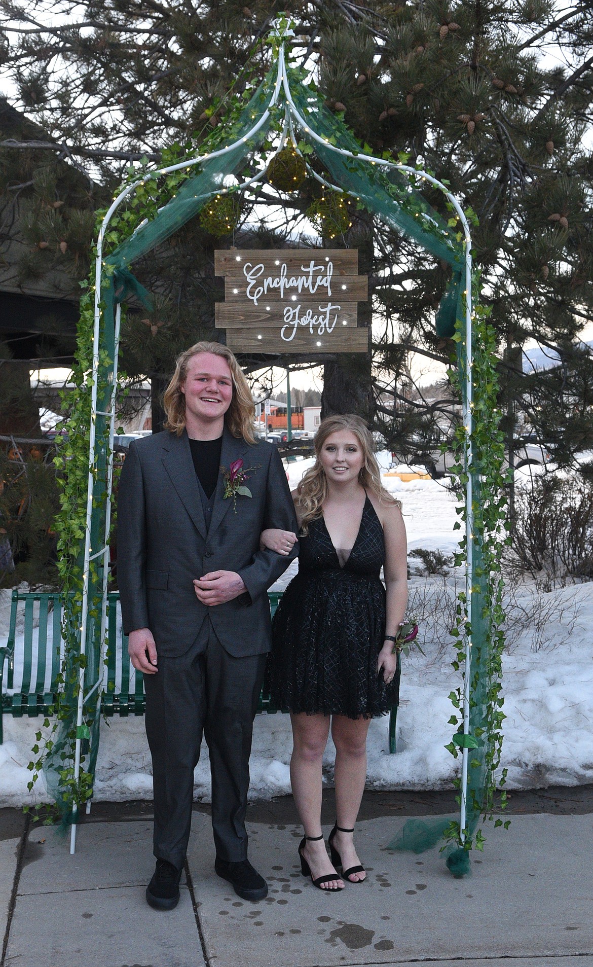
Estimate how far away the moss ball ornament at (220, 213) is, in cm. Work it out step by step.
Edge pixels: (219, 194), (219, 237)
True size ≈ 21.4 cm
Size in the image = 237 - 194 = 43 px
Focal length ≈ 840 px
Depth = focal length · true size / size in the image = 840 · 21.4 / 43 = 418.0 cm
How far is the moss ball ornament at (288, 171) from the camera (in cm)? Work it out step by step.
Edge pixels: (288, 146), (288, 191)
True size ≈ 23.7 cm
Size in the image = 191 - 146 = 45 px
Depth = focal length · true size / size in the image = 840 · 23.7 / 45 = 442.4 cm
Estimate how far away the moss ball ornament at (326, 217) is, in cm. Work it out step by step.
Edge pixels: (319, 198), (343, 233)
True size ≈ 21.3 cm
Size in the image = √((343 - 319)² + (233 - 198)²) = 42 px
Depth = focal length · true size / size in the image = 840 · 21.3 / 42 = 426.0 cm
